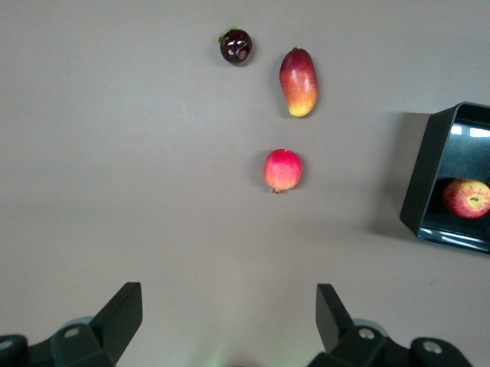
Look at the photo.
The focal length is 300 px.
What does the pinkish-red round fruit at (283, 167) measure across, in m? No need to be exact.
Around 0.07m across.

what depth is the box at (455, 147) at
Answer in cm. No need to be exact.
Around 58cm.

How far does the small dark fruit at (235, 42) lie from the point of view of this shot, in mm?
About 547mm.

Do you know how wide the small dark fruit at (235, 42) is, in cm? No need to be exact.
6cm, roughly.

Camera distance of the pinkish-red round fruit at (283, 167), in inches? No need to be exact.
Depth: 22in.

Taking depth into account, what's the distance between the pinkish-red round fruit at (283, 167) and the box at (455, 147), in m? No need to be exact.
Estimated: 0.34m.

